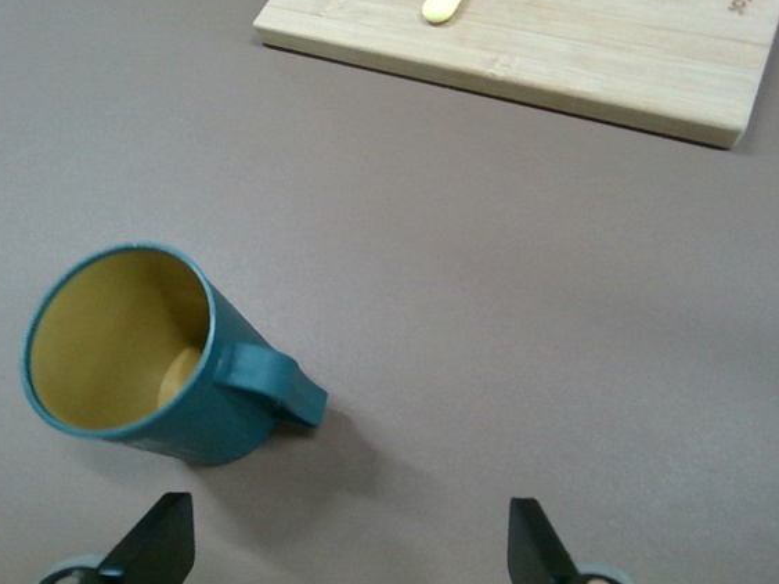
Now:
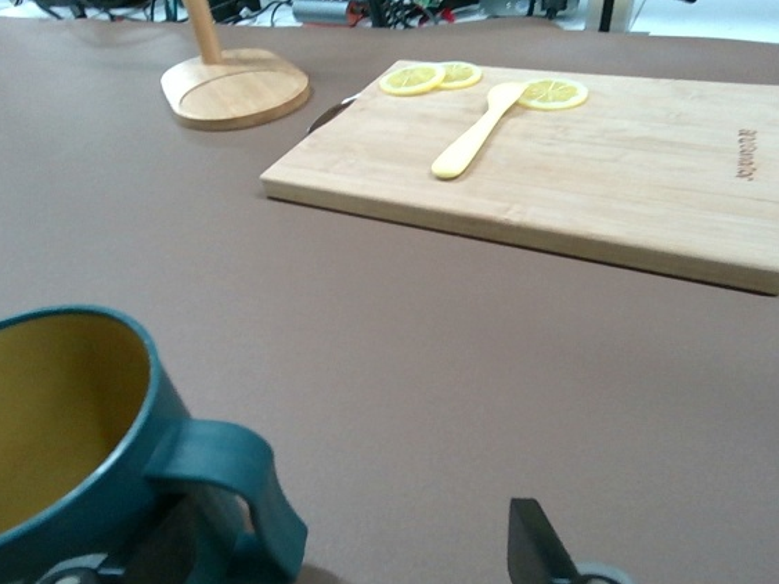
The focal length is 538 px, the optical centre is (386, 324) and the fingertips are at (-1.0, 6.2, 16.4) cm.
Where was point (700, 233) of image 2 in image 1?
[672, 86]
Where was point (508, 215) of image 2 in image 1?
[494, 68]
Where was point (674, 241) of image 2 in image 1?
[645, 97]
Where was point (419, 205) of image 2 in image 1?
[411, 58]
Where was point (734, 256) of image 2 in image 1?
[696, 114]
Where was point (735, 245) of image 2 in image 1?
[700, 100]
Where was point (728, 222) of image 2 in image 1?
[702, 71]
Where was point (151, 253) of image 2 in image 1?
[166, 117]
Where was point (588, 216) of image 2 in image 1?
[570, 68]
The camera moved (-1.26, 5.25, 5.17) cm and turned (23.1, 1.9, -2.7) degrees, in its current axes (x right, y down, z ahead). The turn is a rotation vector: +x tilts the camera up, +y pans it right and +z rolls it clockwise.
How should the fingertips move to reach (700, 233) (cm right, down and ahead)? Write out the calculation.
Same point in image 1: (672, 86)
Lens distortion: small
Without the rotation = (672, 86) rotated by (-23.1, -1.9, 2.7) degrees = (633, 330)
Shift in y = 330 - 233 = 97 px
Pixels from centre = 330 - 324 = 6 px
Depth = (focal length * move down - pixels from centre * move ahead) / shift = (538 * 5.25 - 6 * 5.17) / 97 = (2824.5 - 31.02) / 97 = 2793.48 / 97 = 28.8 cm
Right of the camera ≈ 17.0 cm
Down from the camera ≈ -4.9 cm
From the fingertips = (right, down, depth) - fingertips = (17.0, -4.9, 28.8) - (-1.0, 6.2, 16.4) = (18.0, -11.1, 12.4) cm
Between the fingers? no
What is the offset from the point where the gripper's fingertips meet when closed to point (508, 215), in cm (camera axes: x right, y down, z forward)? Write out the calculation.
Same point in image 1: (494, 68)
Lens distortion: small
Without the rotation = (494, 68) rotated by (-23.1, -1.9, 2.7) degrees = (472, 307)
Shift in y = 307 - 215 = 92 px
Pixels from centre = 307 - 324 = -17 px
Depth = (focal length * move down - pixels from centre * move ahead) / shift = (538 * 5.25 - (-17) * 5.17) / 92 = (2824.5 - (-87.89)) / 92 = 2912.39 / 92 = 31.7 cm
Right of the camera = (x - centre x) * depth / focal length = (508 - 386) * 31.7 / 538 = 7.2 cm
Down from the camera = (y - centre y) * depth / focal length = (215 - 324) * 31.7 / 538 = -6.4 cm
From the fingertips = (right, down, depth) - fingertips = (7.2, -6.4, 31.7) - (-1.0, 6.2, 16.4) = (8.2, -12.6, 15.3) cm
Between the fingers? no
